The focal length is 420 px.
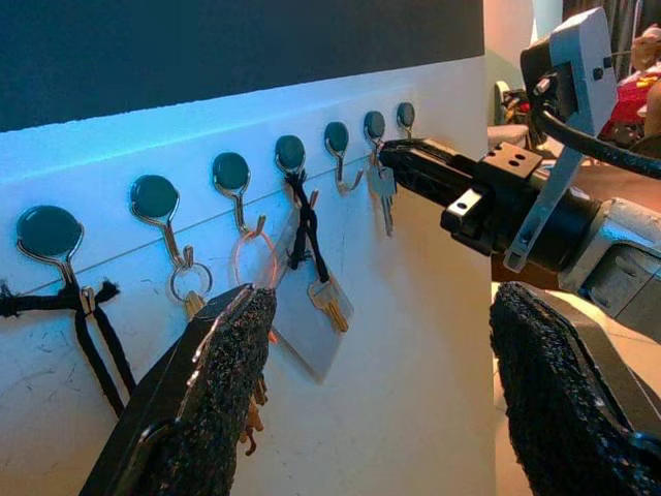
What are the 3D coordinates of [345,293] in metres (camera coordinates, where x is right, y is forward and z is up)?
(0.011, 0.280, -0.034)

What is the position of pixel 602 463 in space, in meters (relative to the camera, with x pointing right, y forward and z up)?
(0.041, 0.061, -0.033)

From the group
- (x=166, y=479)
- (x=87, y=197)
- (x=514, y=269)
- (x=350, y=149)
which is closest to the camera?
(x=166, y=479)

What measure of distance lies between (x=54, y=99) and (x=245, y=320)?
118mm

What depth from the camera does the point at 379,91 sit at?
0.934ft

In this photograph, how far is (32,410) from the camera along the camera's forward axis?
15.0 cm

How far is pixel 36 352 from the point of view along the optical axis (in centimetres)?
15.0

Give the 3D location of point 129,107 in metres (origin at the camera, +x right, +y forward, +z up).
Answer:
(-0.080, 0.168, 0.054)

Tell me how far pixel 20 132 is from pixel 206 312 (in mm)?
108

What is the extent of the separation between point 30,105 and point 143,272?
2.82 inches

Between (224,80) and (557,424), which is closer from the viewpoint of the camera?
(557,424)

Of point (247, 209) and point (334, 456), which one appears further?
point (334, 456)

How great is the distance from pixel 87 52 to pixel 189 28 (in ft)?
0.153

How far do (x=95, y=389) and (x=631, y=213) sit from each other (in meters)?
0.264

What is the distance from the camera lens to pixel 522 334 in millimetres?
88

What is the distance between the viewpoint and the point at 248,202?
214 mm

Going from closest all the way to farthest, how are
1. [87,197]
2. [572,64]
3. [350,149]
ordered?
[87,197] → [572,64] → [350,149]

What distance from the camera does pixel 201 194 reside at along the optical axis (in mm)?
194

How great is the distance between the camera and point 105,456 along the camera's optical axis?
62 millimetres

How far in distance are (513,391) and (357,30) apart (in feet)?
0.788

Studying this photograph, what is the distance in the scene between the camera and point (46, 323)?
15.1 cm

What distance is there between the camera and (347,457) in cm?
29.9

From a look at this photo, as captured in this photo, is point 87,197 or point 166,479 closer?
point 166,479
